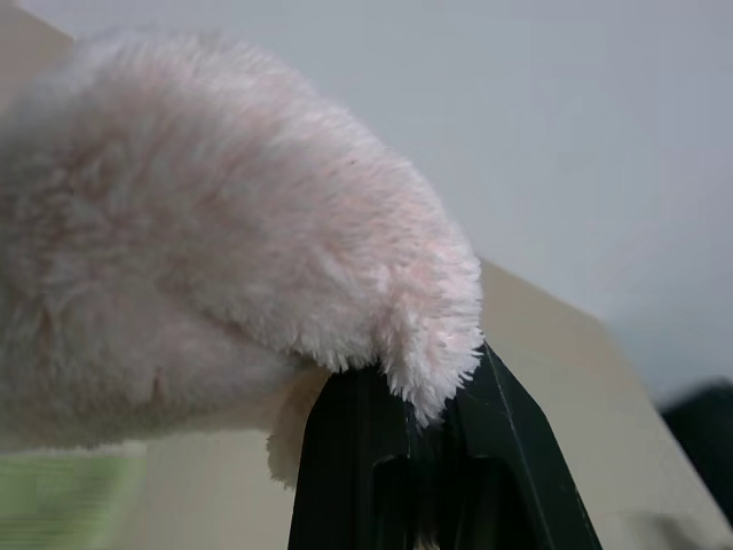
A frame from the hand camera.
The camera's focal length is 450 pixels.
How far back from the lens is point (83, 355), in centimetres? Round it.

About 6 cm

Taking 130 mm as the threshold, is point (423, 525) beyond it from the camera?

No

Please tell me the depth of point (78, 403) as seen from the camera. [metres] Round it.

About 0.07 m

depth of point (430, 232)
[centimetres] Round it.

About 7 cm

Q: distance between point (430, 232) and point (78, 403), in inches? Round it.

About 2 in

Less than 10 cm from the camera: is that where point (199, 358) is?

Yes

